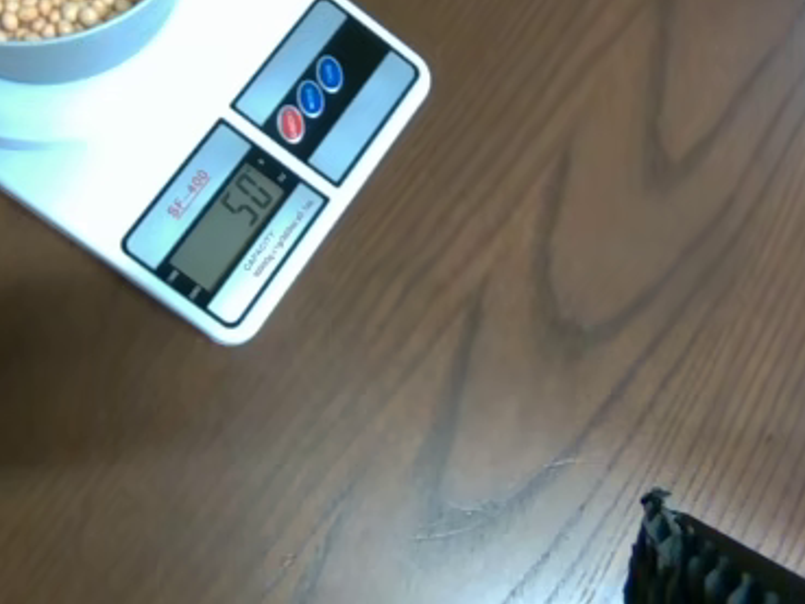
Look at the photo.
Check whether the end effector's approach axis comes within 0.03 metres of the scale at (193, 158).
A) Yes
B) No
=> B
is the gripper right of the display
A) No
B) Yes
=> B
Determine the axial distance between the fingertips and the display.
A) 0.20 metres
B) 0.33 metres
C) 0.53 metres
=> A
